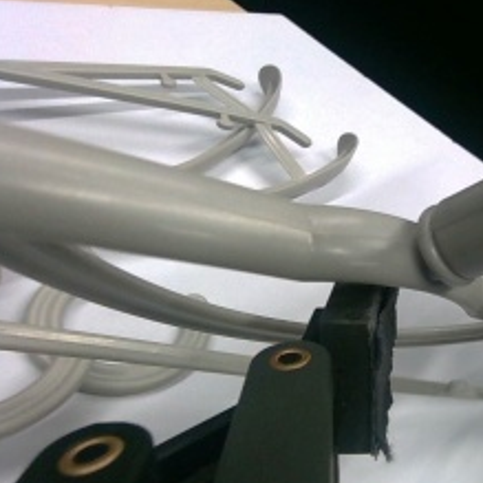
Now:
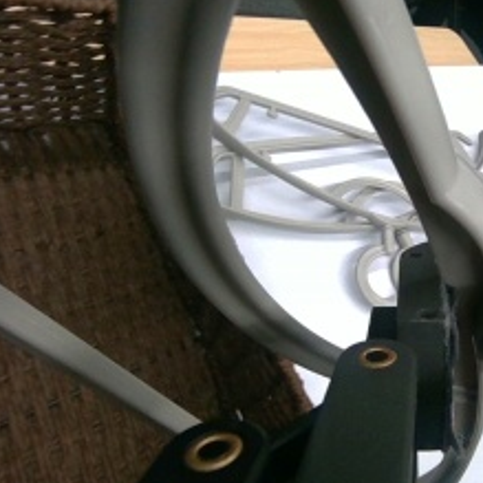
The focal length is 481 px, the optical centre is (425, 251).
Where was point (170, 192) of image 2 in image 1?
moved
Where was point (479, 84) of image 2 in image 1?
[255, 30]
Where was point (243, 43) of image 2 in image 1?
out of view
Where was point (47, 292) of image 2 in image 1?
out of view
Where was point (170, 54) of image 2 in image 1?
moved
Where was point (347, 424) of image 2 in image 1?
on the gripper
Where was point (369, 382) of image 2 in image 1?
on the gripper
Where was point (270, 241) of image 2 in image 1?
out of view
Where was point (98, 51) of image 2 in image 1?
out of view
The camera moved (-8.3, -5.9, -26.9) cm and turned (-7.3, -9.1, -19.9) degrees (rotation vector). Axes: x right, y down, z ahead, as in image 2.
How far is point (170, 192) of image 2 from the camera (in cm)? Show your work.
Match in image 1: it moved, so can't triangulate
Depth by eye: about 7.2 cm
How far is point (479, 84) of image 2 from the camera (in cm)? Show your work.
Match in image 1: (255, 30)
Lens distortion: small
With the camera's turn undone = (255, 30) rotated by (7.3, 9.1, 19.9) degrees = (425, -75)
Shift in y = -75 - 84 = -159 px
Pixels from centre = -75 - 251 = -326 px
Depth = (focal length * move down - pixels from centre * move ahead) / shift = (481 * (-5.9) - (-326) * (-26.9)) / (-159) = (-2837.9 - 8769.4) / (-159) = -11607.3 / (-159) = 73.0 cm
